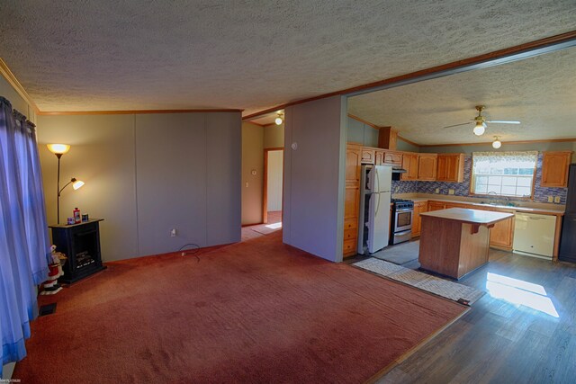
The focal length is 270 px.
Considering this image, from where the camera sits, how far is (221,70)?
113 inches

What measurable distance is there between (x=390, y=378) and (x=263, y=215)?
588 centimetres

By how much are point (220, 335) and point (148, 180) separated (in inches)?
126

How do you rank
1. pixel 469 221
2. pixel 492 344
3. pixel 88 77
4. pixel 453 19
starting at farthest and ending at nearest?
1. pixel 469 221
2. pixel 88 77
3. pixel 492 344
4. pixel 453 19

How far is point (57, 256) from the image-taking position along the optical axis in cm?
332

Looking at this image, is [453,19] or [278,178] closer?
[453,19]

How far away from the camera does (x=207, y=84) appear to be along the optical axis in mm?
3357

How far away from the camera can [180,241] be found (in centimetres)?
496

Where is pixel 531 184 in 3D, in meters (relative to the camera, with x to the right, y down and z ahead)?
(5.05, -0.15, 5.55)

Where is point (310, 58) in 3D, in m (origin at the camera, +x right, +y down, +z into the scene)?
(0.22, -1.33, 2.66)

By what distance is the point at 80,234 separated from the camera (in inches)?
147

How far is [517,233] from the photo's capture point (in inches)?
206

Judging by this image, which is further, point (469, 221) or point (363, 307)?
point (469, 221)

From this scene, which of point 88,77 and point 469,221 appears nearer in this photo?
point 88,77

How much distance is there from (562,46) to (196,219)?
17.2 ft

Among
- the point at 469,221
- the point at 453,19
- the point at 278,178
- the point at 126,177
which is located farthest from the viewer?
the point at 278,178

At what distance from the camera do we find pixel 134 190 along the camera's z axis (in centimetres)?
455

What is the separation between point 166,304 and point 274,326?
1.32 m

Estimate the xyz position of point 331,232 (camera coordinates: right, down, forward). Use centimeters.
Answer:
(72, 67, 439)

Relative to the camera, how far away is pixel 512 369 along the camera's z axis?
211 centimetres

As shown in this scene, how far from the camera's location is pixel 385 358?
2.18m

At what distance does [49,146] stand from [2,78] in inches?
56.9

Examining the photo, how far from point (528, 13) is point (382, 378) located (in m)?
2.81
